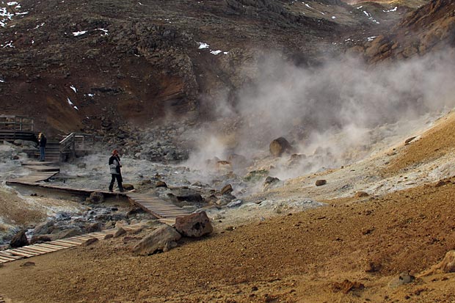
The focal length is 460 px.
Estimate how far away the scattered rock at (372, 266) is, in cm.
475.0
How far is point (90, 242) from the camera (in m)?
7.984
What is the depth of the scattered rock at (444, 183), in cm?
720.5
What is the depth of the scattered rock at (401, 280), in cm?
414.5
